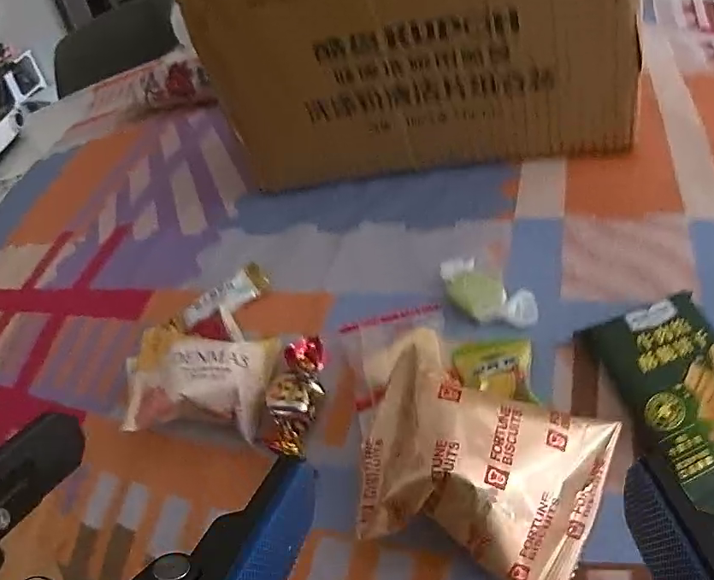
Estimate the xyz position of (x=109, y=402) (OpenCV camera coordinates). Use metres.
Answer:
(-0.135, 0.057, 0.256)

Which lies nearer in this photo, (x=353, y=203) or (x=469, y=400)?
(x=469, y=400)

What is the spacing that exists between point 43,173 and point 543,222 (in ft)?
2.042

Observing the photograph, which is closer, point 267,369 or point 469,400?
point 469,400

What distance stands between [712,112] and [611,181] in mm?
113

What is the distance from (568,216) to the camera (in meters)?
0.243

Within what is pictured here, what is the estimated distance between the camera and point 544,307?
0.210 m

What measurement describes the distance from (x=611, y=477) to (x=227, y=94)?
10.45 inches

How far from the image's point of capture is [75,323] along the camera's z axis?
1.044ft

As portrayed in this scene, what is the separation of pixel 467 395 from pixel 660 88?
0.289 meters

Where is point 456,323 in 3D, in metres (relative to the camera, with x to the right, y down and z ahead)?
(0.042, 0.014, 0.219)

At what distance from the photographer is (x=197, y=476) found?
20.8 centimetres

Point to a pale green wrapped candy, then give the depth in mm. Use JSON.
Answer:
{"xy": [480, 293], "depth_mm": 215}

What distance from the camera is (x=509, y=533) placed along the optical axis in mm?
131

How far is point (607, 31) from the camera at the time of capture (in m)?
0.211

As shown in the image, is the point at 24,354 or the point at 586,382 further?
the point at 24,354

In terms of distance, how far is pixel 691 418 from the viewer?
14.4 centimetres

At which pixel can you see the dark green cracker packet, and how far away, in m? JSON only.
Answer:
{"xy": [693, 401], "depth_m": 0.148}

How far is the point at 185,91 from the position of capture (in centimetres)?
49.9
